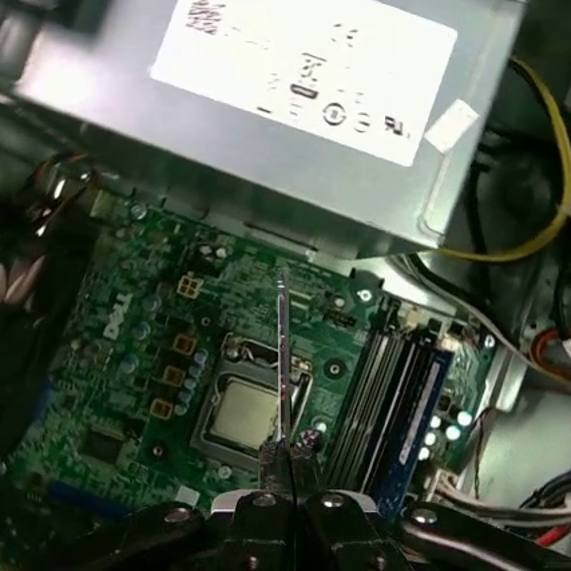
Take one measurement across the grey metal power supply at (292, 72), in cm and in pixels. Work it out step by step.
Physical span ≈ 11.8 cm
Opposite edges: (84, 2), (477, 135)
Span in pixels = √((477 - 84)² + (135 - 2)²) = 415 px
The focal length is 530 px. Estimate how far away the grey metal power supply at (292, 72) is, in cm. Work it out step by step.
Distance = focal length × physical span / span in pixels = 530 × 11.8 / 415 = 15.1 cm
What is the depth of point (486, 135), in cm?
30.5
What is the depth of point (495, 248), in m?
0.302
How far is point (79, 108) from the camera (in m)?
0.151
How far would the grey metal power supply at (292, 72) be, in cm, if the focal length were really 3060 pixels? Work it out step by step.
Distance = focal length × physical span / span in pixels = 3060 × 11.8 / 415 = 87.0 cm
